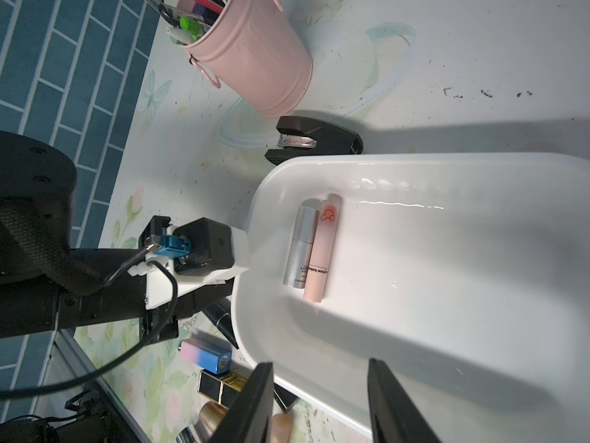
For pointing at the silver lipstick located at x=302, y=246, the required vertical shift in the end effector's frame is down.
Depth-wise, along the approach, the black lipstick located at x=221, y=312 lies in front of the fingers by 16 cm.
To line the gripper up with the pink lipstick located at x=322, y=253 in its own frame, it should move 1 cm right and 4 cm down.
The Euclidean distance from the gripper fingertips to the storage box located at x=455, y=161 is 14 cm.
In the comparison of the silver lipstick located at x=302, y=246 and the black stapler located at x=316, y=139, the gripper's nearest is the silver lipstick.
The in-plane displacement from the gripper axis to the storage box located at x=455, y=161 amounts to 9 cm right and 5 cm up.
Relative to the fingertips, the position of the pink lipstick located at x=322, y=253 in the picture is higher.
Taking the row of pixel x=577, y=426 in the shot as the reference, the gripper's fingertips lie above it.
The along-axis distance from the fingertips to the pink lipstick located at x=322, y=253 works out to 14 cm.
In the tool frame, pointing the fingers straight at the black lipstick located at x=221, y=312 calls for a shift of 11 cm left and 13 cm down.
